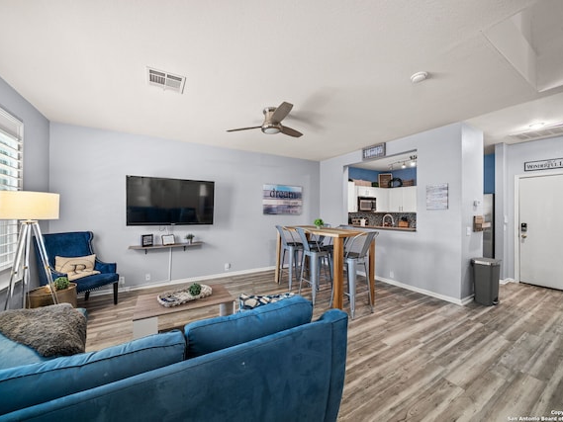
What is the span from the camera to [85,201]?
3.54 metres

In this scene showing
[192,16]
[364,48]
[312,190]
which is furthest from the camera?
[312,190]

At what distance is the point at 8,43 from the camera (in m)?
1.80

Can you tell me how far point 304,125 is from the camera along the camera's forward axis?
3528mm

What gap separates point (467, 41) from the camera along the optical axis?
1.83m

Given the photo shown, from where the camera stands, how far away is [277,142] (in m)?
4.43

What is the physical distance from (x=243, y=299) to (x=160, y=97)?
97.2 inches

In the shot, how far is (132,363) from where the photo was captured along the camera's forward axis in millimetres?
844

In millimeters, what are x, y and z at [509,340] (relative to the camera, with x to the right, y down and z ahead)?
(2391, 1367, 2523)

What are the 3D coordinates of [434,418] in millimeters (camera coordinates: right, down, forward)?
(1017, 1384, 1581)

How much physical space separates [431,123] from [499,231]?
2806mm

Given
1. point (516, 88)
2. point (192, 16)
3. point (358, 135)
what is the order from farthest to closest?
point (358, 135), point (516, 88), point (192, 16)

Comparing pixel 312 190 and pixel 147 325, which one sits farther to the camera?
pixel 312 190

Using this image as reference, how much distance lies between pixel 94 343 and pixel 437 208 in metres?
4.75

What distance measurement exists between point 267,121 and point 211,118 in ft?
3.02

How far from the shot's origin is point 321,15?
160cm

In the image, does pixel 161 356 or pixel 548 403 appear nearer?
pixel 161 356

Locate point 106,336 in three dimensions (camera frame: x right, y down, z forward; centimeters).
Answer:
(-188, 134, 244)

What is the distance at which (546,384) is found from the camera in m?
1.90

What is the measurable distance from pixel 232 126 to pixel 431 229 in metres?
3.56

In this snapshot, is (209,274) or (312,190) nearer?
(209,274)

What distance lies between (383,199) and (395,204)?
334mm

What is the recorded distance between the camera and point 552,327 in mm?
2796
